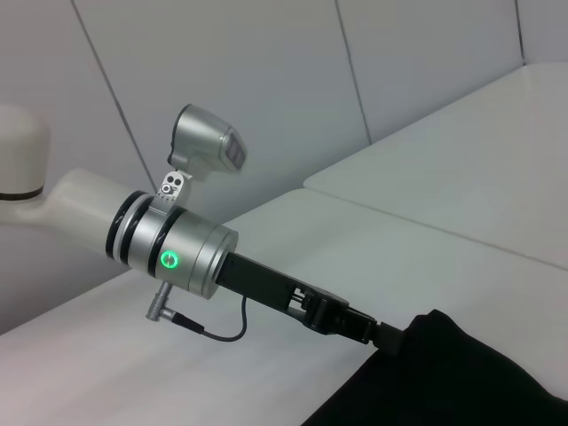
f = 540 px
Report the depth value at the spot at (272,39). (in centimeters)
87.6cm
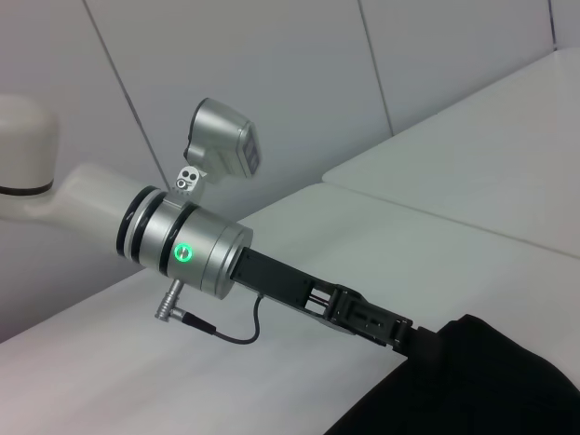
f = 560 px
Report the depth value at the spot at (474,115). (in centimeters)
93.4cm
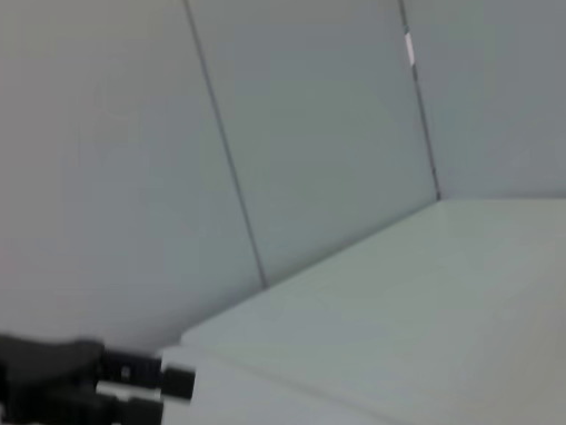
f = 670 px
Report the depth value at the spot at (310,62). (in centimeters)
102.1cm
